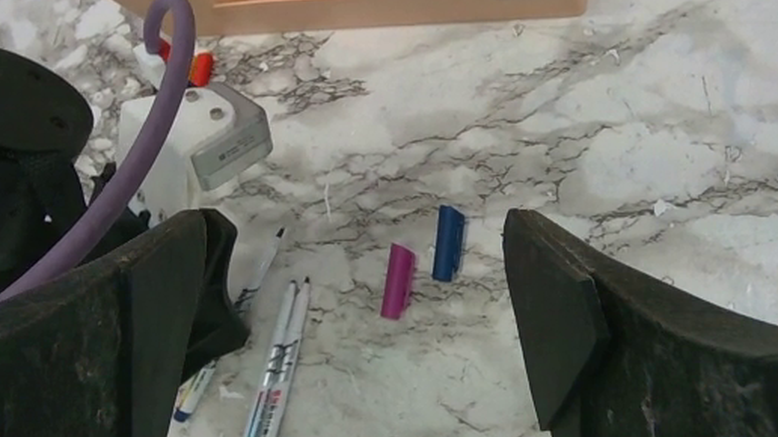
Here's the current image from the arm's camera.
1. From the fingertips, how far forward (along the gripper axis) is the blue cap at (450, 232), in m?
Approx. 0.093 m
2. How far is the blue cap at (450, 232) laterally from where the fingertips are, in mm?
46 mm right
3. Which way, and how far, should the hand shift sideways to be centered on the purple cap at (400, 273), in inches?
0.7 in right
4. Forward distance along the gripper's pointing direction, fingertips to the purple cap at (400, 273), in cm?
Approx. 7.8 cm
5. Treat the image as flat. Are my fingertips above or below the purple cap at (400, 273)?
Above
